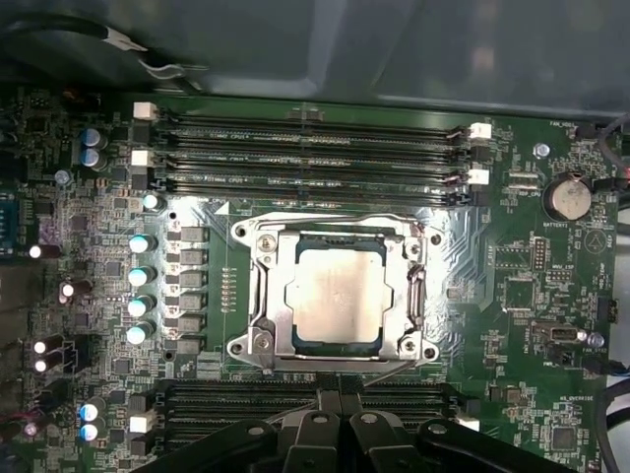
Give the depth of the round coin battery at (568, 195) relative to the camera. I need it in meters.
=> 0.191m.
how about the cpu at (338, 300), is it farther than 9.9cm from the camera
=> Yes.
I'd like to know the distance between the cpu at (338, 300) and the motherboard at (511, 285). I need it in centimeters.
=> 9.1cm.
